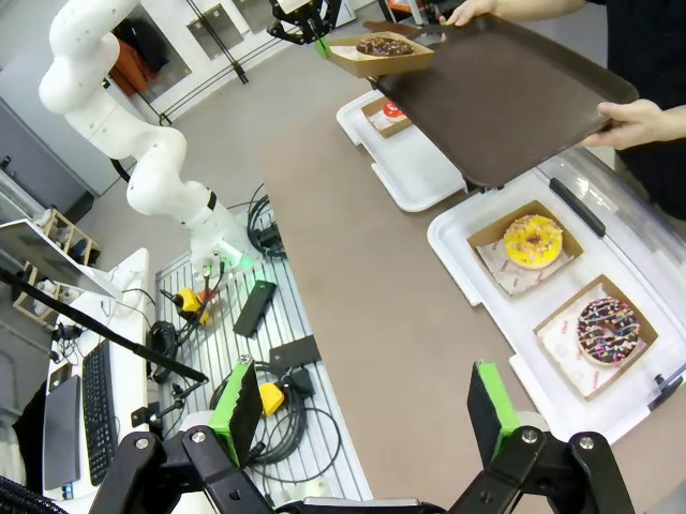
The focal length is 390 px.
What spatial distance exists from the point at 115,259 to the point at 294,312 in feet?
9.401

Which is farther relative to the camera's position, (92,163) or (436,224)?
(92,163)

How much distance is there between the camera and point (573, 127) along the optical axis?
0.414m

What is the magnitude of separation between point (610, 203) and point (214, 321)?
3.104 ft

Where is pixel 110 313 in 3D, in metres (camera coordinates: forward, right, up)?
(1.109, -0.761, -0.157)

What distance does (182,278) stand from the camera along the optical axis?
1.143m

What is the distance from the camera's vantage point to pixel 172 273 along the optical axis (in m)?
1.179

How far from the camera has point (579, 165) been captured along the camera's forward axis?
0.602m

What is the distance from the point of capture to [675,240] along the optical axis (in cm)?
45.3

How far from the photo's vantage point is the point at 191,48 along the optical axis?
3.520 meters

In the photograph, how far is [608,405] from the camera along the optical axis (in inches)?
15.80

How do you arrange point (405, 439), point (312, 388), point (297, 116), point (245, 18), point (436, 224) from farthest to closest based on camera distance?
1. point (245, 18)
2. point (297, 116)
3. point (312, 388)
4. point (436, 224)
5. point (405, 439)

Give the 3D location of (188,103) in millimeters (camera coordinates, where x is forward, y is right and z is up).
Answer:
(3951, -1783, 1855)

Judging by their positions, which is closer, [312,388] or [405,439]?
[405,439]

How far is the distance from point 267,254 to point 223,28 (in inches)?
143.38

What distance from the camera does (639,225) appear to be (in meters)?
0.498

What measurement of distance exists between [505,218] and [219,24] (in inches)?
159.87

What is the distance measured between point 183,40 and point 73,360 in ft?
12.078

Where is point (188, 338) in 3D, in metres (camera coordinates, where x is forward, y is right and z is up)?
(0.965, -0.413, -0.196)

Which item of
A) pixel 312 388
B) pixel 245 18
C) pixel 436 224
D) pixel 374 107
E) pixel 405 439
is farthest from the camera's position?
pixel 245 18

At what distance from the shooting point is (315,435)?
2.360 feet

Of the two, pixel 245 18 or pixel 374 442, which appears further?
pixel 245 18

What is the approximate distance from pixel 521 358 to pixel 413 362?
164mm
